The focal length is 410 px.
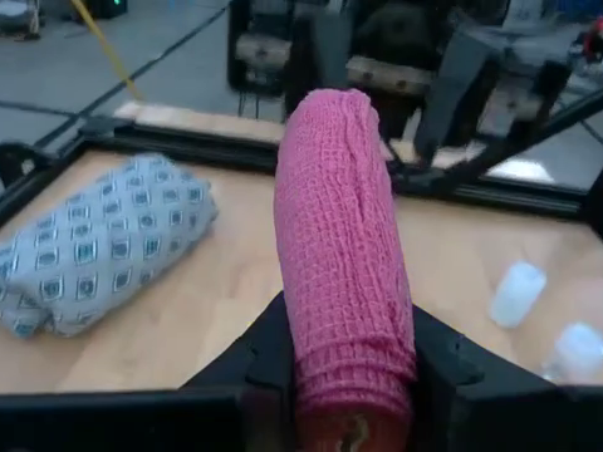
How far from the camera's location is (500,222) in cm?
55.1

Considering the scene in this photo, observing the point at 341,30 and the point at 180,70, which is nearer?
the point at 341,30

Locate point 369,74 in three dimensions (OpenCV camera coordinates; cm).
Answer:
(3.7, -8.2, 22.0)

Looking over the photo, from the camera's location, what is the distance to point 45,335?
0.336 meters

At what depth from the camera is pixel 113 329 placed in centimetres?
34.9

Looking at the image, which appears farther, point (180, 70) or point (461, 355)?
point (180, 70)

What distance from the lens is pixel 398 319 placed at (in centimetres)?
7.8

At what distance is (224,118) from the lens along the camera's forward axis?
694 mm

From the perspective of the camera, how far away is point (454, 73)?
0.652 ft

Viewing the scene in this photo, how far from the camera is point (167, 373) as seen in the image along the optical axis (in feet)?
1.063

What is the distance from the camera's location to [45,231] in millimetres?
347

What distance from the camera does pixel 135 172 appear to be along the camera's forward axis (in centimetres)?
42.9

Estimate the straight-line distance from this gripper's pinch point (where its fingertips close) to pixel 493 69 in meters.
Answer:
0.156

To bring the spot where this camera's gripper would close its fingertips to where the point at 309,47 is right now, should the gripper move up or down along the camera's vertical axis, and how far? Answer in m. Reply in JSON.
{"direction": "up", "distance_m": 0.111}

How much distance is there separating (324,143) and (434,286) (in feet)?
1.220

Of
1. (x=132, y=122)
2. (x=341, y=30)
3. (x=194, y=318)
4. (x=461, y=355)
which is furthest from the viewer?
(x=132, y=122)

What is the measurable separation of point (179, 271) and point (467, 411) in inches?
15.27

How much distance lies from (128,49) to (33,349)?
3.697m

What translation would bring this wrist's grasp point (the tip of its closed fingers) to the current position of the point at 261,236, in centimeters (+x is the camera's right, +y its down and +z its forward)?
(-5.5, -0.8, 36.2)

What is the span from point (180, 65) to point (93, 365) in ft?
10.914

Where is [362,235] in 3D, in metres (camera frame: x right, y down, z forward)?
(0.013, 0.002, 0.087)

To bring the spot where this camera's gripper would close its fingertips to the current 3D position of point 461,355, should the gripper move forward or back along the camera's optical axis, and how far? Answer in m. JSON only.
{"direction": "back", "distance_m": 0.042}

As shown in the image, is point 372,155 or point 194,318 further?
point 194,318

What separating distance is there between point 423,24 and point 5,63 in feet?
12.028

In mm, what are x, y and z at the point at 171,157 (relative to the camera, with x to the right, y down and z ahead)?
(-184, -97, 573)

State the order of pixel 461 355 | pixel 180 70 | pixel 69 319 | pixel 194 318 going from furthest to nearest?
1. pixel 180 70
2. pixel 194 318
3. pixel 69 319
4. pixel 461 355

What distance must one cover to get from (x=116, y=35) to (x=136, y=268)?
13.408 feet
